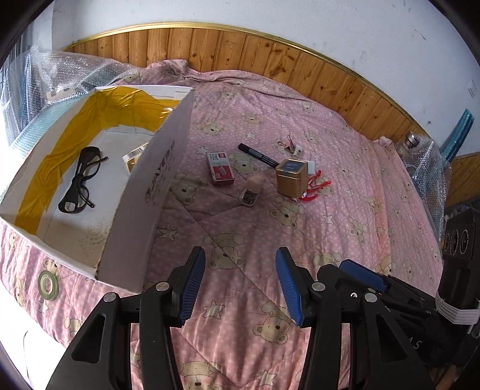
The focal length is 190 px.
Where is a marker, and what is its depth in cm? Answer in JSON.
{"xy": [258, 154], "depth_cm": 36.7}
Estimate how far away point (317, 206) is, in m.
0.339
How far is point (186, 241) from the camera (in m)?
0.247
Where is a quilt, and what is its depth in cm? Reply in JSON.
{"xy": [345, 234], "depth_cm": 31.7}
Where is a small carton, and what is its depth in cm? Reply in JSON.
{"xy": [134, 155], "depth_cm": 24.0}
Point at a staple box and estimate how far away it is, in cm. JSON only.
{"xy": [220, 171], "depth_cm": 31.3}
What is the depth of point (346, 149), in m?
0.513
